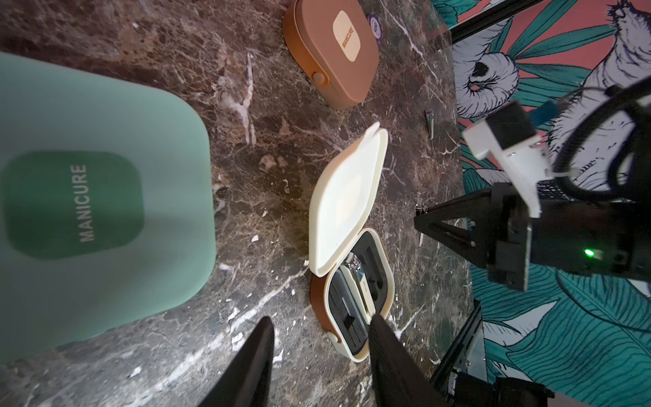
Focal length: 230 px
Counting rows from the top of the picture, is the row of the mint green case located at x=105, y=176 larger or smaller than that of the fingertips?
smaller

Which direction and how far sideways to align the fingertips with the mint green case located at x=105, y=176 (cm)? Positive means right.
-9.5

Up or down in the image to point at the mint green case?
up

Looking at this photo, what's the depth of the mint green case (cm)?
10.1

